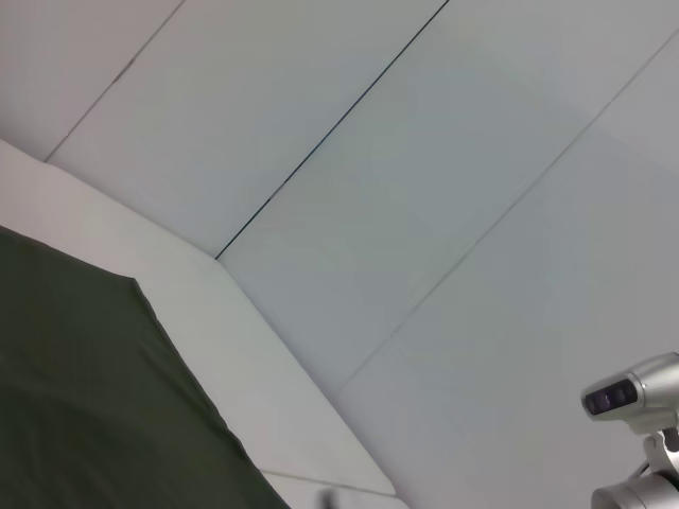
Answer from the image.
Q1. Along the viewing direction, how far away is the shirt at x=85, y=403?
A1. Approximately 48.9 centimetres.

Q2. Next, the distance between the shirt at x=85, y=403 and point x=280, y=445.
A2. Approximately 28.4 centimetres.

Q3. Depth estimate for point x=329, y=385, please.
A3. Approximately 104.4 centimetres.

Q4. How far is point x=307, y=197 from where the picture was taken?
A4. Approximately 119.3 centimetres.

